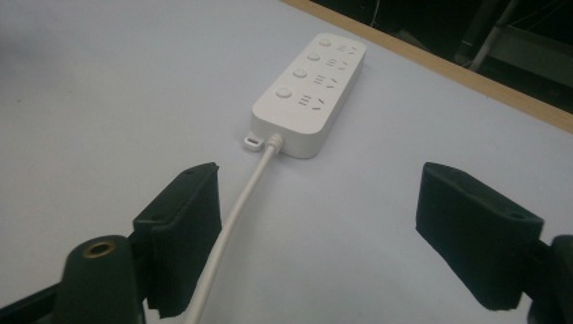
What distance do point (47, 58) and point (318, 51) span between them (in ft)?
1.038

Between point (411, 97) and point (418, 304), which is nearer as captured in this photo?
point (418, 304)

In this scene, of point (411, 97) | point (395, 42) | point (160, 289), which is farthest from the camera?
point (395, 42)

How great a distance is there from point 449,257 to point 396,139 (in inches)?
9.18

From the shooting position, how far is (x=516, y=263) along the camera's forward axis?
0.068 m

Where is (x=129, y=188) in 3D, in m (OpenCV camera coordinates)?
(-0.122, 0.021, 0.228)

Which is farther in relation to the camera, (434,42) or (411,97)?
(434,42)

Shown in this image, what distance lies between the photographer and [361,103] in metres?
0.339

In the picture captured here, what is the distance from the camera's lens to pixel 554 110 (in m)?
0.396

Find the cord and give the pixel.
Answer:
(237,208)

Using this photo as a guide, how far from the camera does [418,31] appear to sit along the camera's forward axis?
1.807 meters

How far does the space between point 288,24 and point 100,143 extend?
0.337m

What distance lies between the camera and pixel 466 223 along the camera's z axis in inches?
3.03

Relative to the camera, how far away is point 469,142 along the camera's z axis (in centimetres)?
31.2

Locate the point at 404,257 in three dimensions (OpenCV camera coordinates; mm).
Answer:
(86, 69, 212)

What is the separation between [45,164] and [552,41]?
1.780 m

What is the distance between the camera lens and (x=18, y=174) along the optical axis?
226mm

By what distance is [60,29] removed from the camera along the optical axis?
0.390 meters
